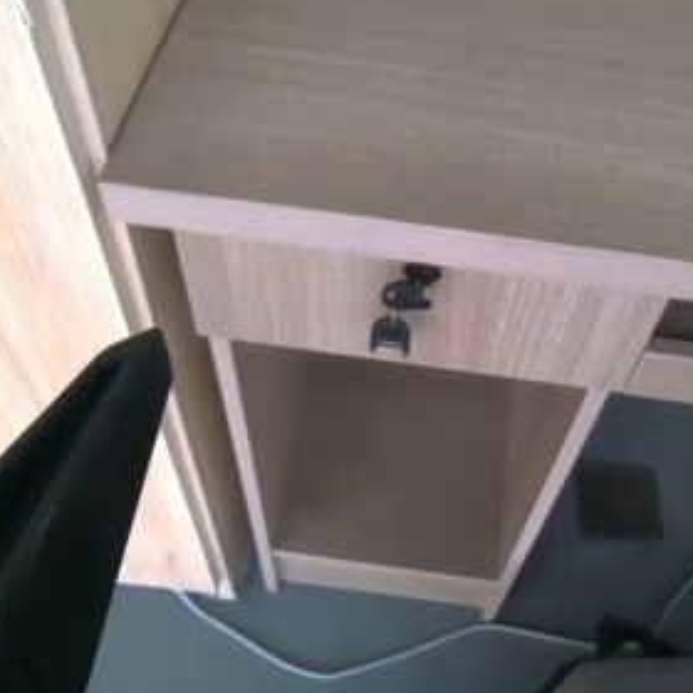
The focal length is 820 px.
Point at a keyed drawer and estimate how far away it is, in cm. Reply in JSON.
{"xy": [508, 325], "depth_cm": 50.8}
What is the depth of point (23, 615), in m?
0.084
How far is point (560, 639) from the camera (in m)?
1.022
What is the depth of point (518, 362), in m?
0.539
